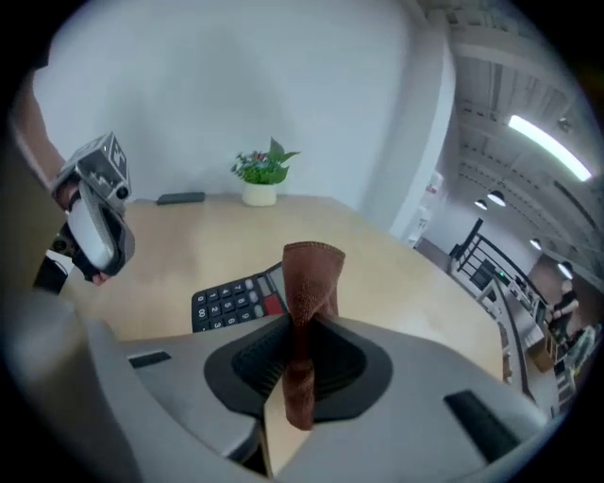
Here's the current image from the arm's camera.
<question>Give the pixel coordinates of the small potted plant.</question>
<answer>column 264, row 176</answer>
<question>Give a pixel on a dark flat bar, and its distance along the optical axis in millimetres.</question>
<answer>column 180, row 197, 385 millimeters</answer>
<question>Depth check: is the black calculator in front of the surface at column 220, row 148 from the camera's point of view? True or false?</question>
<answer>true</answer>
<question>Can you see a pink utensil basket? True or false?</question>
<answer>false</answer>
